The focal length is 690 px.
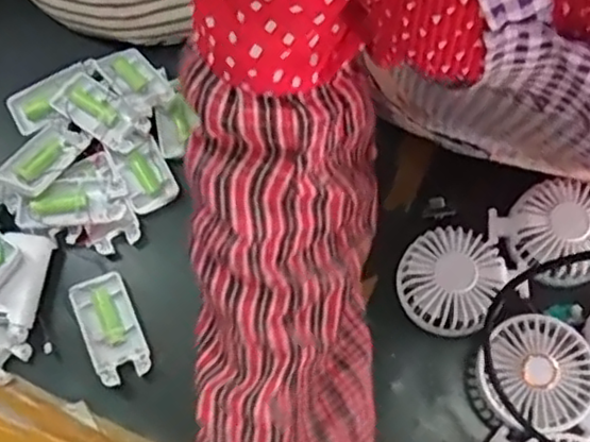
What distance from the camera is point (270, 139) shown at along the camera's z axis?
1.061 feet

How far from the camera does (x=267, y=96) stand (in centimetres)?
31.0

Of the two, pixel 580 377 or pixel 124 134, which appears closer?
pixel 580 377

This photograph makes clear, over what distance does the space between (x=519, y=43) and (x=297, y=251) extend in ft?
0.56

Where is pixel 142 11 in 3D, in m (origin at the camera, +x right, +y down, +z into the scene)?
(-0.144, -0.199, 0.657)

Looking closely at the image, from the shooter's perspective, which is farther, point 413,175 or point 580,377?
point 413,175

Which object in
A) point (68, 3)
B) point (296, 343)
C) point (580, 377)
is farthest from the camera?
point (68, 3)

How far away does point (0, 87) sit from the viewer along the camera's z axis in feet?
2.54

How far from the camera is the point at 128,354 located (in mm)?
592

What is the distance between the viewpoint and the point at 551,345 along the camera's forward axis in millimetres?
538

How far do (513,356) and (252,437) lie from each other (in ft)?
0.81

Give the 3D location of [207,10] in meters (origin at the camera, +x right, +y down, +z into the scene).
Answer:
(-0.036, -0.088, 0.287)

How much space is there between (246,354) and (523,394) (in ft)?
0.83

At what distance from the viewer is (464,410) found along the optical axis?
565 millimetres

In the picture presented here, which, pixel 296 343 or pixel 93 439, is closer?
pixel 296 343

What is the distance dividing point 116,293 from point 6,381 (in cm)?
11.7

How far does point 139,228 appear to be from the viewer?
632mm

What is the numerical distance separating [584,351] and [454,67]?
1.130 feet

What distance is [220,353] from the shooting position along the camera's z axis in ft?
1.35

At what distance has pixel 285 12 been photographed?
10.58 inches

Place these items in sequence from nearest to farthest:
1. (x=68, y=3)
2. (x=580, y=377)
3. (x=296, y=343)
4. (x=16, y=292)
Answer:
(x=296, y=343) → (x=580, y=377) → (x=16, y=292) → (x=68, y=3)

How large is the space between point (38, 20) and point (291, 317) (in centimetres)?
55.1

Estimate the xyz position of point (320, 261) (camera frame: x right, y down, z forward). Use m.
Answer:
(0.014, 0.023, 0.390)
